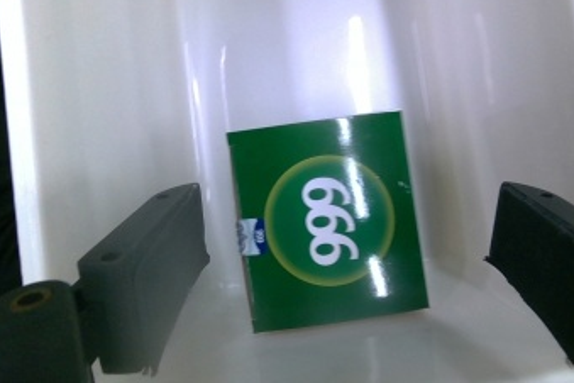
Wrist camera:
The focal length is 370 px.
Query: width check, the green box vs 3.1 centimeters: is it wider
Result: Yep
